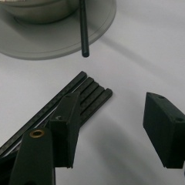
### In the actual world, the black sticks near (87, 98) is how far from the spot at pixel (95, 119)? Use a full sentence.
In the real scene, the black sticks near (87, 98) and the spot at pixel (95, 119) are separated by 0.7 in, point to point.

### Need to know the nearer one: the black sticks near (87, 98) or the spot at pixel (142, 171). Use a full sentence.
In the depth comparison of the black sticks near (87, 98) and the spot at pixel (142, 171), the closer one is the spot at pixel (142, 171).

### What's the depth of the spot at pixel (95, 119) in this frame? Use a full sentence.
Looking through the camera, the spot at pixel (95, 119) is about 5.3 in away.

### which is deeper the spot at pixel (14, 26) or the spot at pixel (24, 122)
Use a full sentence.
Of the spot at pixel (14, 26) and the spot at pixel (24, 122), the one with the larger depth is the spot at pixel (14, 26).

### I want the one farther from the camera, the spot at pixel (25, 19) or the spot at pixel (23, 130). Use a full sentence.
Of the pair the spot at pixel (25, 19) and the spot at pixel (23, 130), the one farther out is the spot at pixel (25, 19).

### Please report the distance between the lens and the spot at pixel (149, 172). Use a full sentence.
In this image, the depth of the spot at pixel (149, 172) is roughly 4.5 in.

